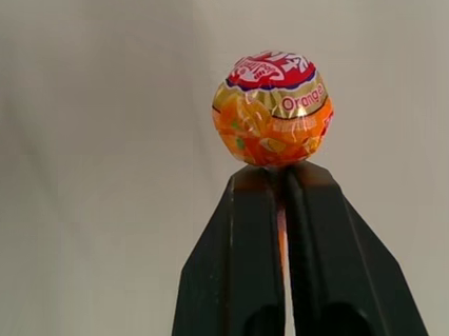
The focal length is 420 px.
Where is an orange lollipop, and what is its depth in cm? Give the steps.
Position in the image: (272, 107)
Edge pixels: (215, 126), (327, 93)
Apparent span = sqrt((327 - 215)^2 + (126 - 93)^2) = 117 px
Physical span ≈ 2.6 cm
Depth = focal length * physical span / apparent span = 420 * 2.6 / 117 = 9.3 cm
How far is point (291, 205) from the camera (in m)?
0.079
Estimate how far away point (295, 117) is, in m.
0.087
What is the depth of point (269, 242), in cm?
6.5
